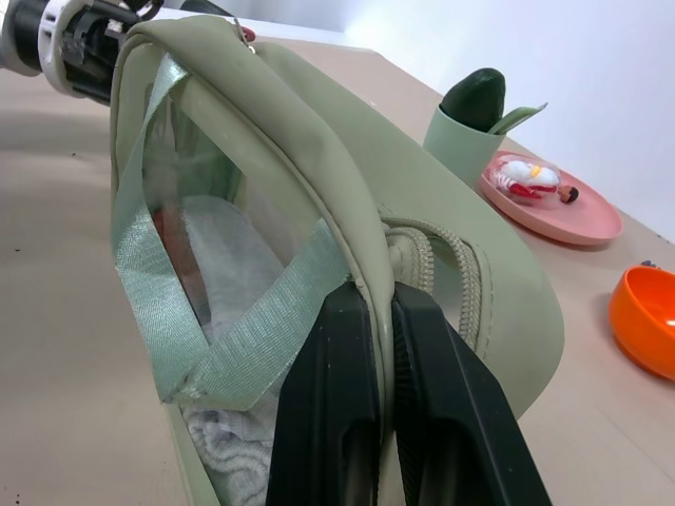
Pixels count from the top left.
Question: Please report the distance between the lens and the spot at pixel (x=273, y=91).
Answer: About 12.1 centimeters

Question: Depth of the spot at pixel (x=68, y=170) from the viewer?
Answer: About 34.0 centimeters

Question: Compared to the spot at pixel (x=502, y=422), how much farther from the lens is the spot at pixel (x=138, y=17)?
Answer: About 22.9 centimeters

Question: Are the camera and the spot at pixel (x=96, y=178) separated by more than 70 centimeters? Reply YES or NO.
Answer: NO

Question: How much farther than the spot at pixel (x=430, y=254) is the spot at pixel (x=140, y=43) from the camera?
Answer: About 7.0 centimeters

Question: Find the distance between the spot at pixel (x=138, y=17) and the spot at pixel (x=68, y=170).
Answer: About 13.7 centimeters

